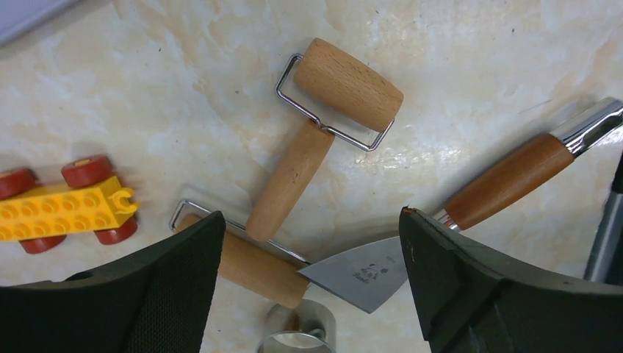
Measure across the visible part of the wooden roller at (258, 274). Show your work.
Physical size ≈ 2.9 cm
Edge pixels: (251, 289), (269, 253)
Size in pixels = √((269 - 251)² + (289 - 253)²) = 40 px
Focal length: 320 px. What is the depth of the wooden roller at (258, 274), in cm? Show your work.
Depth = focal length × physical size / size in pixels = 320 × 2.9 / 40 = 23.2 cm
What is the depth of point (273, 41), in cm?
18.9
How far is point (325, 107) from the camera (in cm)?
20.3
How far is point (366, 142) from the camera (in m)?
0.213
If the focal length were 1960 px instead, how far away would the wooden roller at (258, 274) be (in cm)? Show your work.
Depth = focal length × physical size / size in pixels = 1960 × 2.9 / 40 = 142.1 cm
